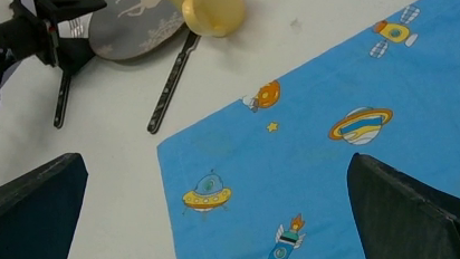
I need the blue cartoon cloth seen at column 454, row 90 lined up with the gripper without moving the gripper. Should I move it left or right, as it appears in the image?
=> left
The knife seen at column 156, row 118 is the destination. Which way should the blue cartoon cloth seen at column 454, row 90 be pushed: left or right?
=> left
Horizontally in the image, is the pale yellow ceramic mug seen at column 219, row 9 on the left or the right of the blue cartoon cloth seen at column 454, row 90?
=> left
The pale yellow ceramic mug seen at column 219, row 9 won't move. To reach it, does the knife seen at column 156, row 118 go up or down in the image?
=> up
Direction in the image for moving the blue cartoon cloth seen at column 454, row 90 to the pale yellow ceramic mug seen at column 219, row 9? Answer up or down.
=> up
